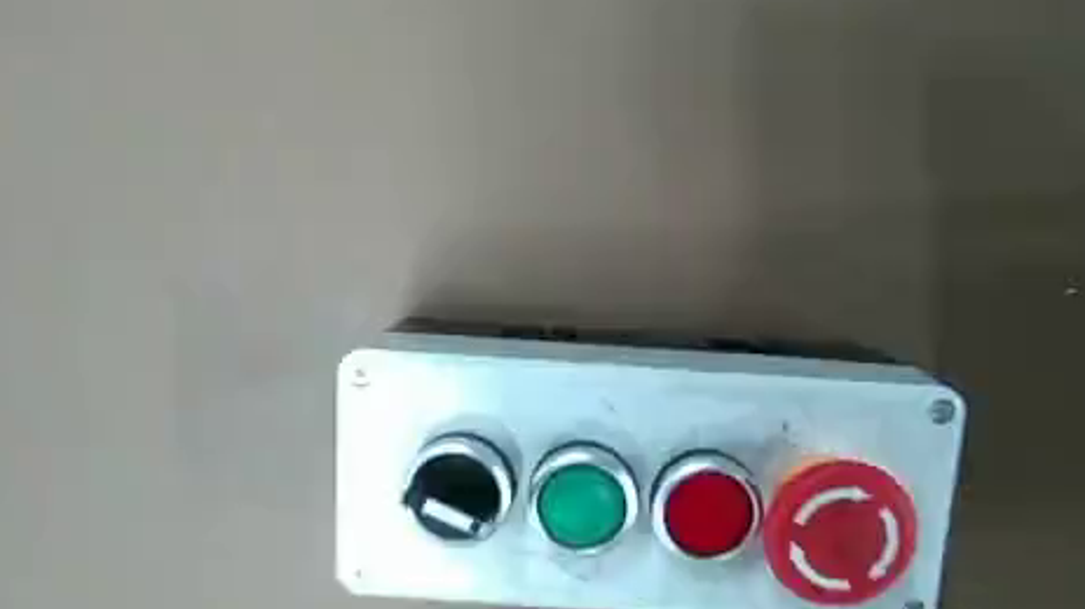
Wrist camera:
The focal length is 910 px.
### Point to a black switch. Answer "skip" if you can't see it.
[455, 490]

### At which pixel can you see a larger red stop knob, and how far away, in millimetres? Answer "skip" if you can't see it.
[840, 535], 228 millimetres

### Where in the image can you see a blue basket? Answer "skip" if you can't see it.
skip

### Locate a green button and estimate the distance from the camera (millimetres). Answer "skip" if you can't see it.
[582, 504], 239 millimetres

